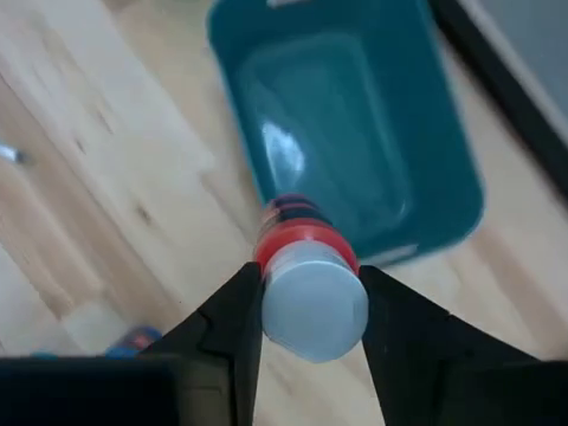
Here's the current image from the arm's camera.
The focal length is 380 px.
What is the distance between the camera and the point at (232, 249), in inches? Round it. 12
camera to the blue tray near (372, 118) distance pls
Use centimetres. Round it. 33
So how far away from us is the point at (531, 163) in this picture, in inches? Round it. 14
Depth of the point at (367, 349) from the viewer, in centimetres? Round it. 9
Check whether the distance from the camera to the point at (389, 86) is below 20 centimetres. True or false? False.
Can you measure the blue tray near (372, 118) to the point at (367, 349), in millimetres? 268
